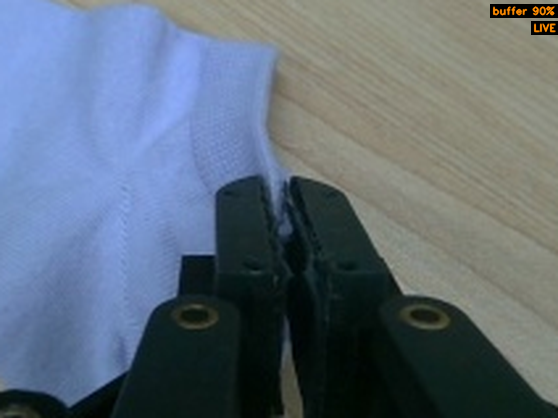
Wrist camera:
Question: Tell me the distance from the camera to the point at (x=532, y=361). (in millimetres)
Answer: 114 millimeters.

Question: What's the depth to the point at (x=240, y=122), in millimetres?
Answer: 108 millimeters.

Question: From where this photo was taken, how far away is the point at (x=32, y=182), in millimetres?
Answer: 107 millimeters.

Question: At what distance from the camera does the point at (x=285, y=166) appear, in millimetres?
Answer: 121 millimeters.

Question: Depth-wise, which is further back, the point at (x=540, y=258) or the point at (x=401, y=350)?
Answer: The point at (x=540, y=258).

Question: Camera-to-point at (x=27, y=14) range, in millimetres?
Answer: 140 millimeters.

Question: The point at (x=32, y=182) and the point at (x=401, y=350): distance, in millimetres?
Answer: 77 millimeters.

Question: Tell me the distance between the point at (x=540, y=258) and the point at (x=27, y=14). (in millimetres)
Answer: 134 millimeters.

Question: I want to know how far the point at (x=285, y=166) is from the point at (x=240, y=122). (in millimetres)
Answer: 18 millimeters.

